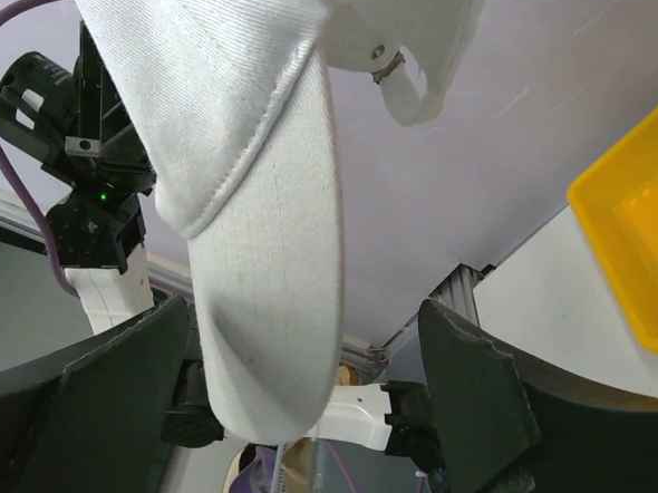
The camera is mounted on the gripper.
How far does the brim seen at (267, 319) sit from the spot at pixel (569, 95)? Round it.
Roughly 60 centimetres.

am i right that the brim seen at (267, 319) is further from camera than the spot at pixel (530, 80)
No.

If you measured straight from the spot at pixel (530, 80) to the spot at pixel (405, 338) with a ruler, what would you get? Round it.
Roughly 52 centimetres.

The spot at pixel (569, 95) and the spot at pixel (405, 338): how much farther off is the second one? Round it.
Roughly 31 centimetres.

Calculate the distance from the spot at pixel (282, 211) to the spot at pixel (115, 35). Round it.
Roughly 6 centimetres.

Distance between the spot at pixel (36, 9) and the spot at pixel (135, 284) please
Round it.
Roughly 42 centimetres.

